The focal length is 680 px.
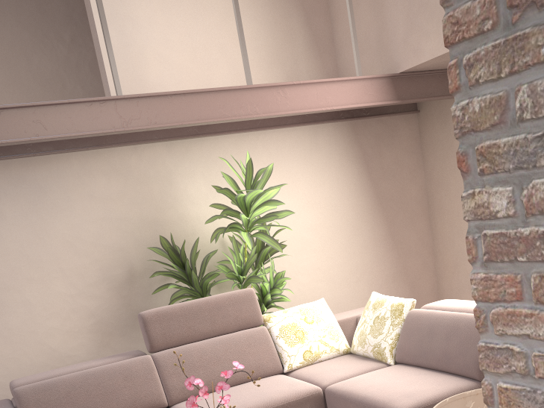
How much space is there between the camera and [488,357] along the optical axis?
4.30 ft

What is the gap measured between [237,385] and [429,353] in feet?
4.06

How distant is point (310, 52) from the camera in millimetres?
5955

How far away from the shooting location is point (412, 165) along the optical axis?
620 cm

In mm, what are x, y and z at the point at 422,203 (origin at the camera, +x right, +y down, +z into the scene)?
(1362, -9, 6224)

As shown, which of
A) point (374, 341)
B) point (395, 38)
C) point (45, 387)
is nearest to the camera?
point (45, 387)

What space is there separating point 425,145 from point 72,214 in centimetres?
307

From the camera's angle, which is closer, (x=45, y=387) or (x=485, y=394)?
(x=485, y=394)

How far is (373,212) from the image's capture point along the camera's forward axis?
599 centimetres

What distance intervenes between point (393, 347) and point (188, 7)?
3.03m

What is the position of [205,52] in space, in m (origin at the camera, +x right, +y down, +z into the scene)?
(-0.49, -1.10, 5.57)

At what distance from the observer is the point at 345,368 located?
4.08m

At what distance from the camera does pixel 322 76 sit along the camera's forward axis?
19.6ft

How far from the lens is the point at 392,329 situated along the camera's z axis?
4126 mm

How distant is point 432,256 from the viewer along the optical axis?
623 cm

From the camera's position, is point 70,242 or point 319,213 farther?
point 319,213

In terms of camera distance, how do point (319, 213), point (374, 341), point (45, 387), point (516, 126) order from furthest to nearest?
point (319, 213) → point (374, 341) → point (45, 387) → point (516, 126)

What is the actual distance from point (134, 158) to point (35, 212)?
802 millimetres

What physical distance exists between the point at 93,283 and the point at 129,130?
120 centimetres

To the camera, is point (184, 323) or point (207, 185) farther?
point (207, 185)

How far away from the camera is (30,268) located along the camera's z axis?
4.80 meters

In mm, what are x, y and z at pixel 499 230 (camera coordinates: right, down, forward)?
(420, 47, 1252)

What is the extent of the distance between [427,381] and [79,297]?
104 inches
